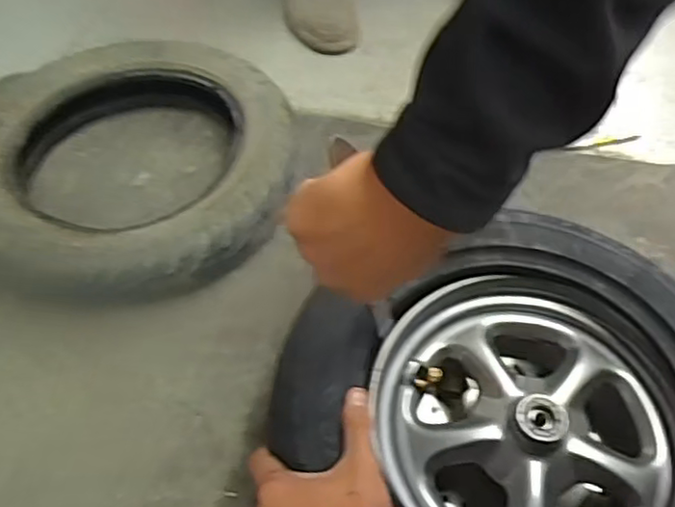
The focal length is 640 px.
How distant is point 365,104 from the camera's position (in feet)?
2.912

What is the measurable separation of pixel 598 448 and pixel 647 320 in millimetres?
115

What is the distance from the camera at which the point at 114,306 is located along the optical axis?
665 mm

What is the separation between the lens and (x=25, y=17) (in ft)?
3.723

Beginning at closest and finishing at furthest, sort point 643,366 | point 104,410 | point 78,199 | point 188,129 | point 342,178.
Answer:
point 342,178 < point 643,366 < point 104,410 < point 78,199 < point 188,129

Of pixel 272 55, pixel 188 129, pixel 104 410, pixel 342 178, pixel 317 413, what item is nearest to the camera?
pixel 342 178

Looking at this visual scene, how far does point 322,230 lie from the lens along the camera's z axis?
338mm

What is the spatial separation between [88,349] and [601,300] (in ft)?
1.617

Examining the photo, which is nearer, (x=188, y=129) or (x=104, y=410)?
(x=104, y=410)

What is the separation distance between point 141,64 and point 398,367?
0.545 meters

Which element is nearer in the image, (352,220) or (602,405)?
(352,220)

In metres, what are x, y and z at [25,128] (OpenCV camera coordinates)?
(-0.377, -0.151, 0.773)

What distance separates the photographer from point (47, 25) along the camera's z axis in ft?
3.743

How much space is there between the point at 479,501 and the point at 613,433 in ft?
0.463

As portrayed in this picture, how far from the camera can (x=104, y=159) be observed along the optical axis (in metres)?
0.823

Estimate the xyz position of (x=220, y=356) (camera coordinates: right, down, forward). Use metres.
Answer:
(-0.115, 0.101, 0.630)

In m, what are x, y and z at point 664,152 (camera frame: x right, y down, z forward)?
(0.419, -0.129, 0.809)

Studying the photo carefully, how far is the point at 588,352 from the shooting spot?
55.4 centimetres

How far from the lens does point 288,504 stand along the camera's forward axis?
0.417 m

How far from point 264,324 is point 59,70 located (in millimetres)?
454

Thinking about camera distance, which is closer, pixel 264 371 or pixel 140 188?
pixel 264 371

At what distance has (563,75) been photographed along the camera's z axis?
0.242 m

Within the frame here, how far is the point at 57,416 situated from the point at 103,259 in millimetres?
153
